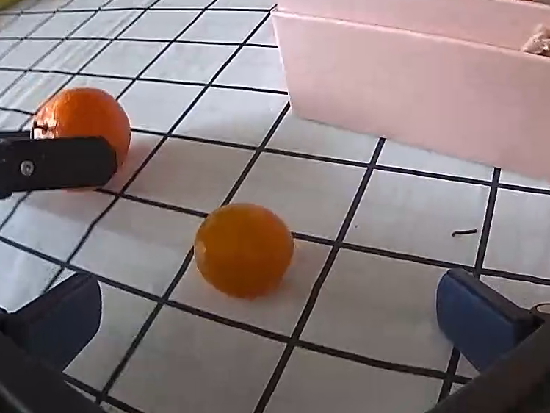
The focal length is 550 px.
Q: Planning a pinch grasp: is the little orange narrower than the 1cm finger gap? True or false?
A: False
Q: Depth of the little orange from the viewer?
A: 15.8cm
